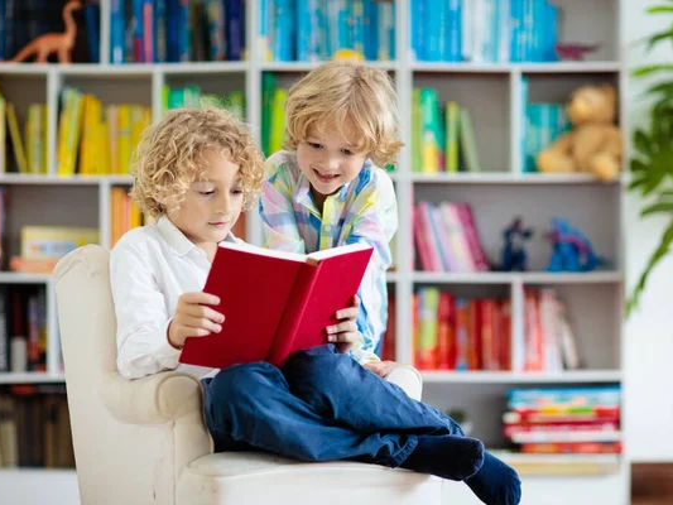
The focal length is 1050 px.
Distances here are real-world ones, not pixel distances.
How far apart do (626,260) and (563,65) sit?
0.67 m

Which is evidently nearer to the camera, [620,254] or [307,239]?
[307,239]

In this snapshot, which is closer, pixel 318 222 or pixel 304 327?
pixel 304 327

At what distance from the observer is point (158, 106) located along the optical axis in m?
3.45

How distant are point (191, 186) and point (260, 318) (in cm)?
34

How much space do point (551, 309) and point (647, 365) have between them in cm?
44

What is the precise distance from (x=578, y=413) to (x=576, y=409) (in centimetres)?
1

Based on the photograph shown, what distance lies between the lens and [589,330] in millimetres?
3612

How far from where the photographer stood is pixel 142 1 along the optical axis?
3.47 metres

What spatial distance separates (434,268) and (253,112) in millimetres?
783

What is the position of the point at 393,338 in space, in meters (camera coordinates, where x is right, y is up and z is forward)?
(0.19, -0.29, 3.47)

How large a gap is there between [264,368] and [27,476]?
2.00 m

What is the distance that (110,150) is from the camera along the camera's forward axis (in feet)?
11.5

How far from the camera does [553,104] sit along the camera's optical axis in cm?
358

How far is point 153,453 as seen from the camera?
1796 millimetres

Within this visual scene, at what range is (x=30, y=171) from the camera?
3516 millimetres

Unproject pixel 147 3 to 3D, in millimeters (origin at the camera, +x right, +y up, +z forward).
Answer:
(-626, 824, 3470)

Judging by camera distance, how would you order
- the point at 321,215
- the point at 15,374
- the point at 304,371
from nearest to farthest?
the point at 304,371, the point at 321,215, the point at 15,374

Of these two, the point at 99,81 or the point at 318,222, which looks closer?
the point at 318,222

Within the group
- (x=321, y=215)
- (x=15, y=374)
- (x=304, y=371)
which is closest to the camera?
(x=304, y=371)

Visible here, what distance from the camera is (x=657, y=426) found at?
11.9 ft

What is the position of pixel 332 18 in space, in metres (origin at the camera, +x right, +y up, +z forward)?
(-0.01, 0.77, 3.47)

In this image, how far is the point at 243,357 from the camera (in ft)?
5.65
